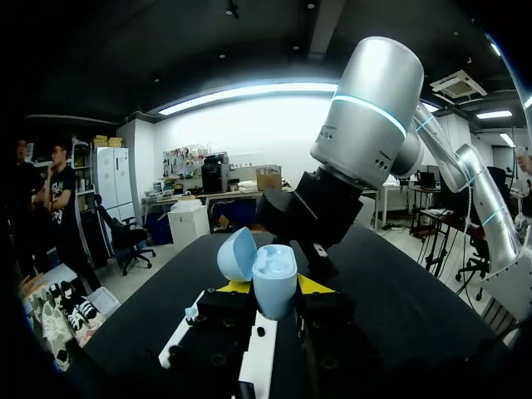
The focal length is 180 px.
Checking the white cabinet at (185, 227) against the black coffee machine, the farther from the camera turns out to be the black coffee machine.
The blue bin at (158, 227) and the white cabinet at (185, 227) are 98.4 cm apart.
